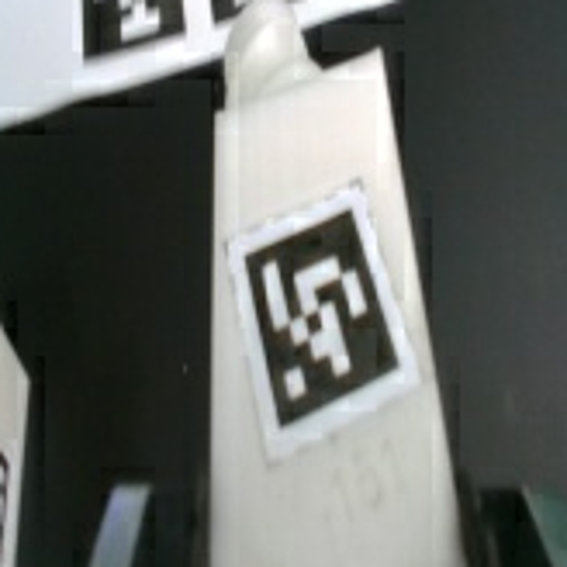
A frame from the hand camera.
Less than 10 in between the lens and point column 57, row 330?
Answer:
Yes
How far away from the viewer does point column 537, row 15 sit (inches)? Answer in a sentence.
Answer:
It's 10.5 in away.
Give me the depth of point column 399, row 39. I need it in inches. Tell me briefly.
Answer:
10.3 in, roughly.
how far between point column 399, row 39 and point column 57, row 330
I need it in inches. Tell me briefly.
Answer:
Just about 6.7 in.
